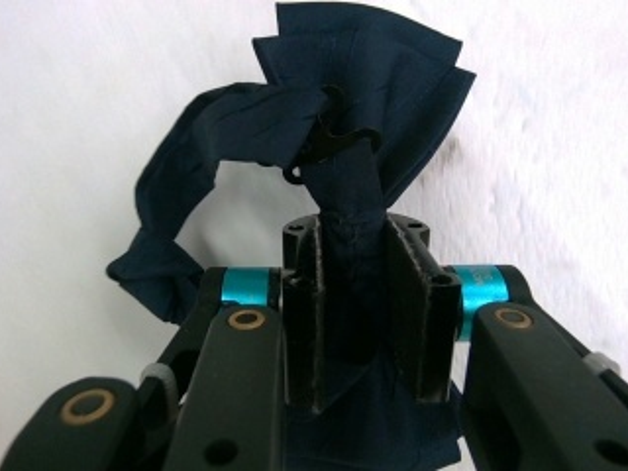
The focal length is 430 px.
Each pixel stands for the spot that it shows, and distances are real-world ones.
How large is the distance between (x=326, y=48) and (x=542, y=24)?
11.5 centimetres

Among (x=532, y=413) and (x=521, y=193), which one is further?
(x=521, y=193)

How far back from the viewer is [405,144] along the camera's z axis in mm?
107

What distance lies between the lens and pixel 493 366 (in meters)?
0.064

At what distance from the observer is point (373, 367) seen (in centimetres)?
9.2

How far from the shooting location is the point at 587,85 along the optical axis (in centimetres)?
16.1

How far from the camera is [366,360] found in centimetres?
9.3

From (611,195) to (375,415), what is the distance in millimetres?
122

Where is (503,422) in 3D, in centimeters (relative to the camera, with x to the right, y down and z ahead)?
(2.9, 2.9, 6.6)

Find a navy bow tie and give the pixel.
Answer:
[364,89]

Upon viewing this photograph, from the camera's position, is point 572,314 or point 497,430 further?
point 572,314

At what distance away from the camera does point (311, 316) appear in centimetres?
7.4

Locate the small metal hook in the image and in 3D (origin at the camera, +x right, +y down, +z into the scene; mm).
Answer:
(324, 138), at (2, -21, 94)

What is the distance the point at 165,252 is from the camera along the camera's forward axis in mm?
101

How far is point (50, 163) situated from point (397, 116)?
0.123 meters

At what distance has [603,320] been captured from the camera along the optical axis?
0.463 feet

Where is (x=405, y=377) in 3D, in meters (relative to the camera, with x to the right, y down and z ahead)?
(0.018, 0.028, 0.084)
